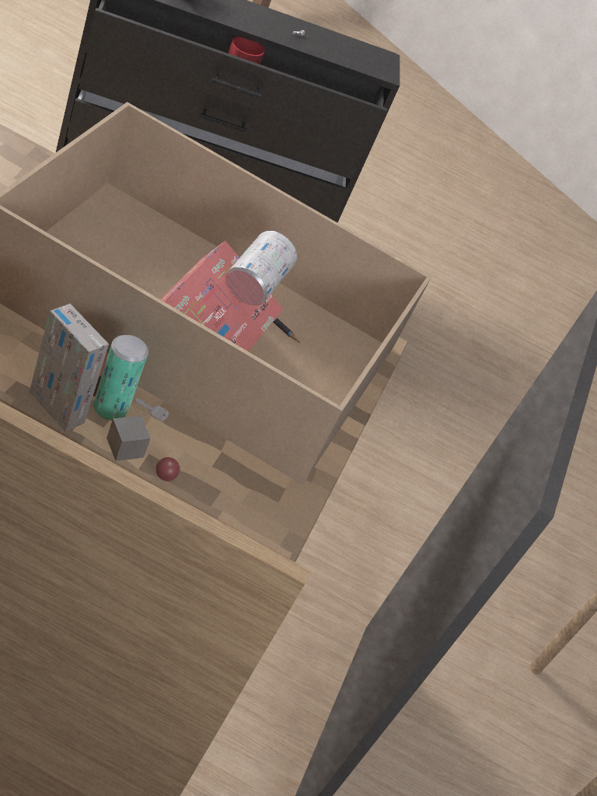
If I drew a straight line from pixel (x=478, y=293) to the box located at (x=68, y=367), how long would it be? 2.21 meters
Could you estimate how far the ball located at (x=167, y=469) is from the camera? That's 1.65 meters.
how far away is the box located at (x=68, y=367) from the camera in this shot It's roughly 1.61 meters from the lens.
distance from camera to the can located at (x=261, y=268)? 1.80 meters.
